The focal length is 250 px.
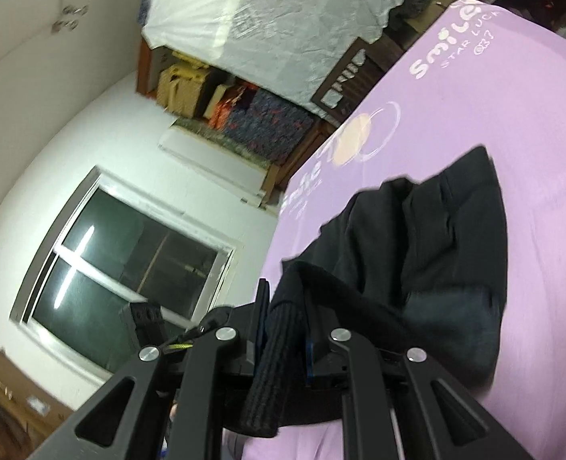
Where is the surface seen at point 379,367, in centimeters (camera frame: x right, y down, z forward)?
(2.9, 4.1, 6.2)

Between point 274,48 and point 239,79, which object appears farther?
point 239,79

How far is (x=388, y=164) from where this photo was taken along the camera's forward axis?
0.382 m

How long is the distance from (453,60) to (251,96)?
140.8 cm

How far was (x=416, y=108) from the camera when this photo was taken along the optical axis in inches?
14.19

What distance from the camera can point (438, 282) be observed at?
188mm

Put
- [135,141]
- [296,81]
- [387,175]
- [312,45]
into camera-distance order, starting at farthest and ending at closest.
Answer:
1. [135,141]
2. [296,81]
3. [312,45]
4. [387,175]

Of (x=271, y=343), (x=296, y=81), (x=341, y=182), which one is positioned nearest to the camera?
(x=271, y=343)

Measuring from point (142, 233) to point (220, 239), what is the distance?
505 millimetres

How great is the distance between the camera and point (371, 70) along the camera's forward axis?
83.1 cm

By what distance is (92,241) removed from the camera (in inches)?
46.98

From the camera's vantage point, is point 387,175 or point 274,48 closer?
point 387,175

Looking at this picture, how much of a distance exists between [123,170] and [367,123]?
4.871 feet

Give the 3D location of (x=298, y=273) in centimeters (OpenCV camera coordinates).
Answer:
(0.8, 2.2, 12.5)

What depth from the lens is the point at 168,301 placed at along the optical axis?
4.312 ft

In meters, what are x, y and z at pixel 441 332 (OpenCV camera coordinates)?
(0.133, 0.087, 0.164)

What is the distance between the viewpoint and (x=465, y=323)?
0.147 m

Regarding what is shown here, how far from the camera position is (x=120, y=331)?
1.106 metres

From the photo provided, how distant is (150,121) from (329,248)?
1.751m

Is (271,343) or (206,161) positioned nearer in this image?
(271,343)

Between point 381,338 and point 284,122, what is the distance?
5.002 ft

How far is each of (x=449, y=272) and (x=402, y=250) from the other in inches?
2.50

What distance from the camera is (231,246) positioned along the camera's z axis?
152.7 cm
